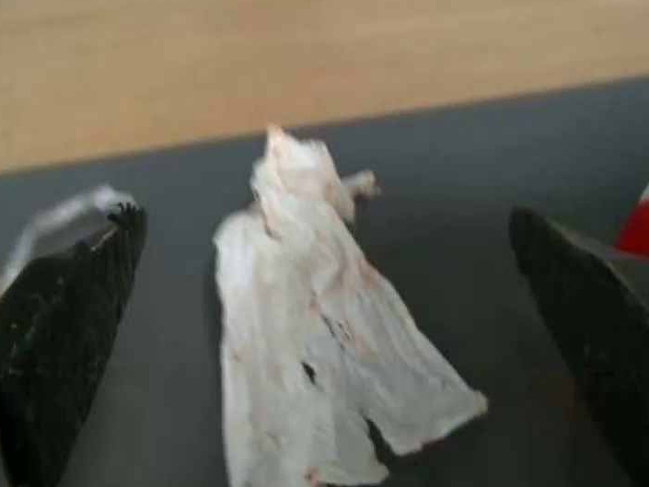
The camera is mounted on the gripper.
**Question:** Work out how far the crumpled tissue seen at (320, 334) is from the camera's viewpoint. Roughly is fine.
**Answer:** 18 centimetres

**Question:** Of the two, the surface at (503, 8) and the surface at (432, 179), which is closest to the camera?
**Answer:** the surface at (432, 179)

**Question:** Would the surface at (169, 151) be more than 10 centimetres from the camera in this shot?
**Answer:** yes

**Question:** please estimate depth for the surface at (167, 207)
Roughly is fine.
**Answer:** 23 centimetres

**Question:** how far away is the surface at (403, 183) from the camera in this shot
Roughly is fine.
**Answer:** 25 centimetres

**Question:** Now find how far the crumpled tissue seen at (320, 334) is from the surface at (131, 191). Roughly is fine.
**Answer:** 12 centimetres

